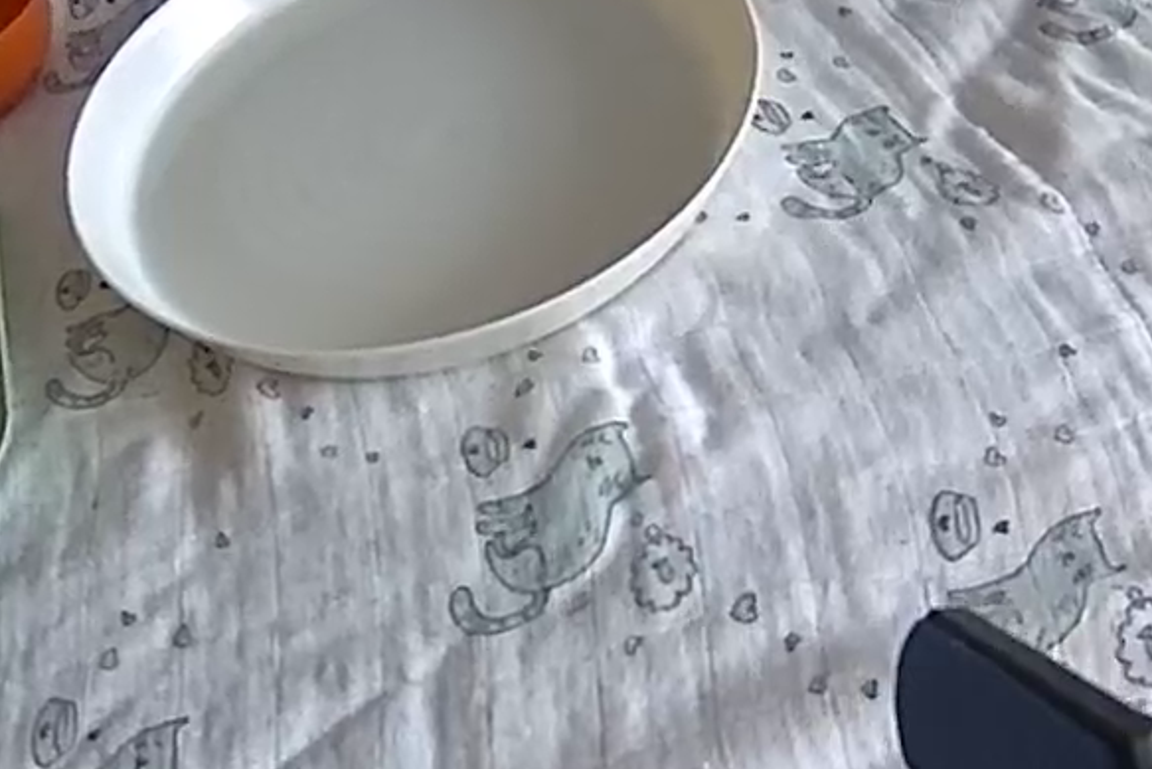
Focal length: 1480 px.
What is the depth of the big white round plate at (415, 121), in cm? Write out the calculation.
Real size ~ 19.1 cm
Edge pixels: (79, 240), (758, 21)
Size in the image = sqrt((758 - 79)**2 + (240 - 21)**2) = 713 px
Distance from the camera = focal length * real size / size in the image = 1480 * 19.1 / 713 = 39.6 cm
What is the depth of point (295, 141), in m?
0.414
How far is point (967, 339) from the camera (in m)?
0.317
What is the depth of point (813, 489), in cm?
29.9
